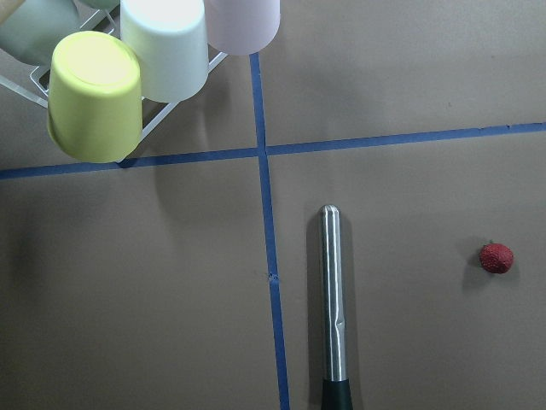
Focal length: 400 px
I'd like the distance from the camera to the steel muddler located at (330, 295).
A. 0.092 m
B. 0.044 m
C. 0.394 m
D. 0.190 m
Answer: C.
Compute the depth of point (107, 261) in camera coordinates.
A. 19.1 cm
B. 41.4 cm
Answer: B.
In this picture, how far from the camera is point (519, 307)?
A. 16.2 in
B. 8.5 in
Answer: A.
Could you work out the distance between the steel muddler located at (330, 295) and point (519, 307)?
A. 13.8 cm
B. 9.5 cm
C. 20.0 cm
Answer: C.
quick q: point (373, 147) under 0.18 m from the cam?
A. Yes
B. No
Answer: B.
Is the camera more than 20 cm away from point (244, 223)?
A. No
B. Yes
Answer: B.
